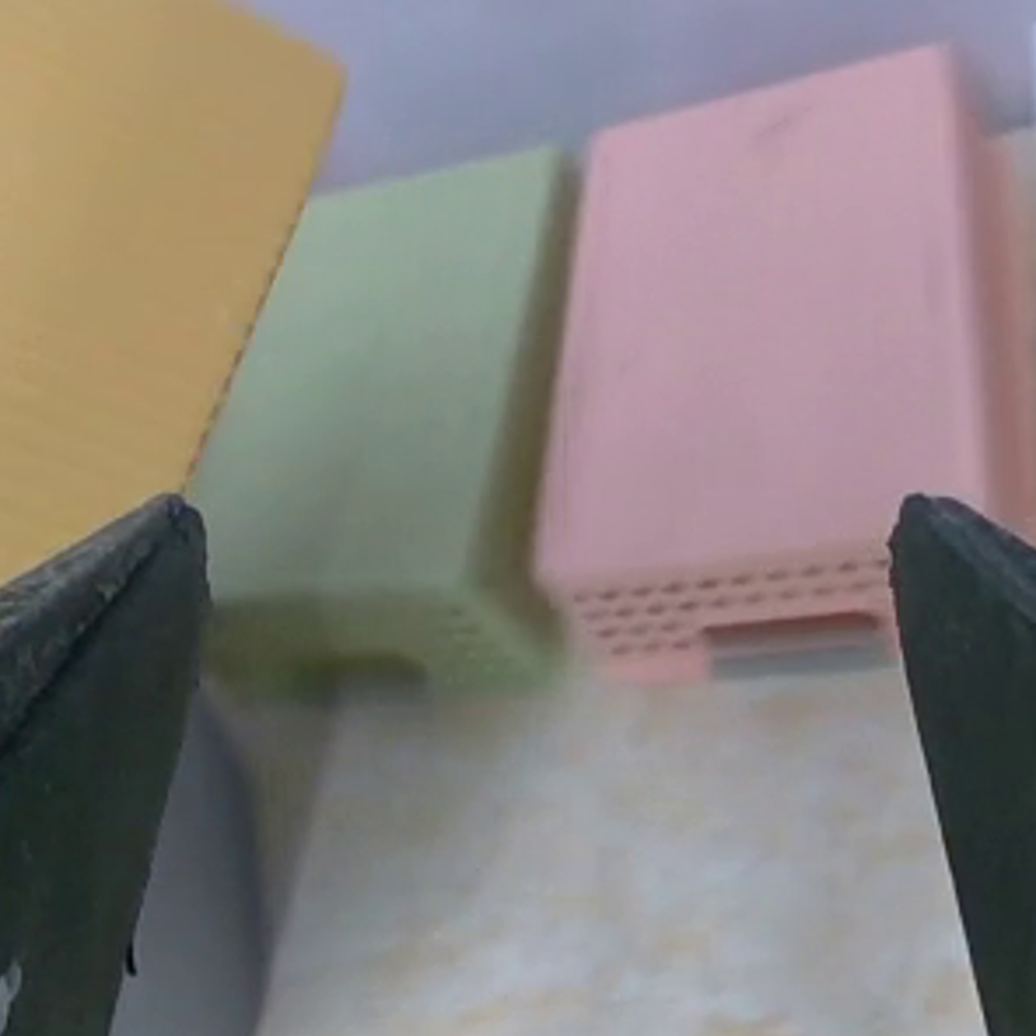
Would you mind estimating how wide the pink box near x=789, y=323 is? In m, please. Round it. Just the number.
0.20

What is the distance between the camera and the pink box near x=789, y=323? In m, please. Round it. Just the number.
0.60

